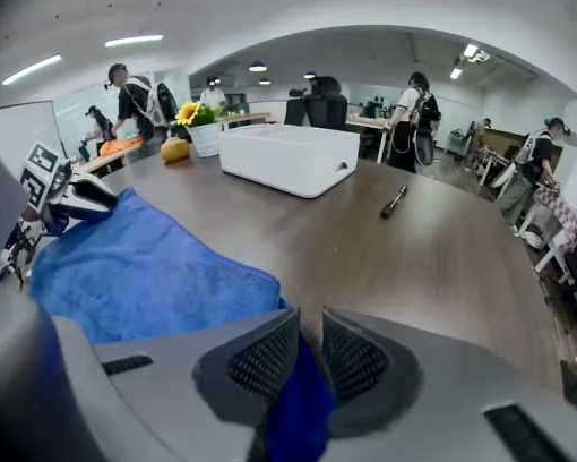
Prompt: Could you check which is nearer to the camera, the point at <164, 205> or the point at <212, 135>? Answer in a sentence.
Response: The point at <164, 205> is closer.

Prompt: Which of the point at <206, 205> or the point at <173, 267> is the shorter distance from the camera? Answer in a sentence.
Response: The point at <173, 267> is nearer the lens.

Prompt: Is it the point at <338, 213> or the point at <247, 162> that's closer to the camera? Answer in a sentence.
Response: The point at <338, 213> is closest.

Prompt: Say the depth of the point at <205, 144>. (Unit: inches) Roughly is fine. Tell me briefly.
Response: 19 in or so.

